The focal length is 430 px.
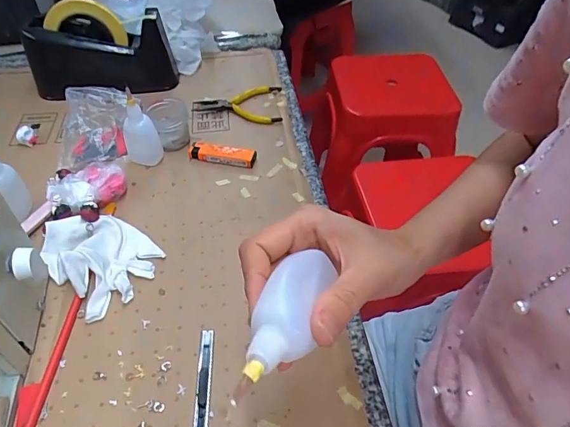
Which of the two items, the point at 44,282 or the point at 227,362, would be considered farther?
the point at 44,282

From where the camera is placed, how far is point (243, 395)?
337mm

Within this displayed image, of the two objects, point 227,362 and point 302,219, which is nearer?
point 302,219

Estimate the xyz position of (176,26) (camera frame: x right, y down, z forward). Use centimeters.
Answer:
(-17.3, -29.7, 66.5)

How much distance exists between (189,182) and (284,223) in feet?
0.889

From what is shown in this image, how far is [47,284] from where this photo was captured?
1.311ft

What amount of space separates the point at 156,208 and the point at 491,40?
2459mm

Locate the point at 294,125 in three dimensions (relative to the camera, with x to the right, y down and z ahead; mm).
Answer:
(11, -119, 587)

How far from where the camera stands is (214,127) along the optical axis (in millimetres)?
571

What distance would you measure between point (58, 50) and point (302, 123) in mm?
367

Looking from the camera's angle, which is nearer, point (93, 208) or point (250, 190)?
point (93, 208)

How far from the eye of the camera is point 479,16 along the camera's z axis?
243.9 cm

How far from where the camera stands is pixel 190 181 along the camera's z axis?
496mm

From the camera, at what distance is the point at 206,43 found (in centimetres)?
69.8

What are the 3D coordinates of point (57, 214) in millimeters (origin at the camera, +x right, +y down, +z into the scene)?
(-236, 1, 424)

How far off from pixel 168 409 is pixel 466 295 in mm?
278

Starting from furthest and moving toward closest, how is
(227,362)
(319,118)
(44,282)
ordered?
(319,118) → (44,282) → (227,362)

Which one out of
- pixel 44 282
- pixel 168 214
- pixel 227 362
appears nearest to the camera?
pixel 227 362

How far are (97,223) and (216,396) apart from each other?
0.214 metres

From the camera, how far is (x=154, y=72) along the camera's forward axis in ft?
2.101

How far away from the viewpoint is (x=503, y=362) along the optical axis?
284mm

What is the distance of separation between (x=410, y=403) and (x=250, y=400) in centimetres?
18.8

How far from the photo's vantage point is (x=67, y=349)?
1.163 ft
